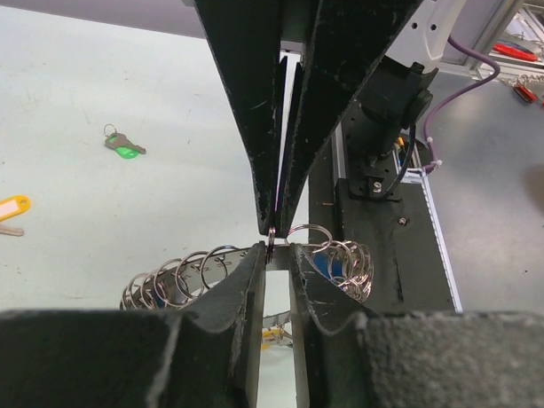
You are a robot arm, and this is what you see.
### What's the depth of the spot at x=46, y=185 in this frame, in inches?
15.8 in.

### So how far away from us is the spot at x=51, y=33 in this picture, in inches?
23.0 in.

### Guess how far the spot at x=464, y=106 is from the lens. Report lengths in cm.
61.3 cm.

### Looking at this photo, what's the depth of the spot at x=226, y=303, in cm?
8.4 cm.

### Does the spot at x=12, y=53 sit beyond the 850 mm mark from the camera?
No.

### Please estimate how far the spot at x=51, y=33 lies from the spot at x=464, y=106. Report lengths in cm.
72.3 cm.

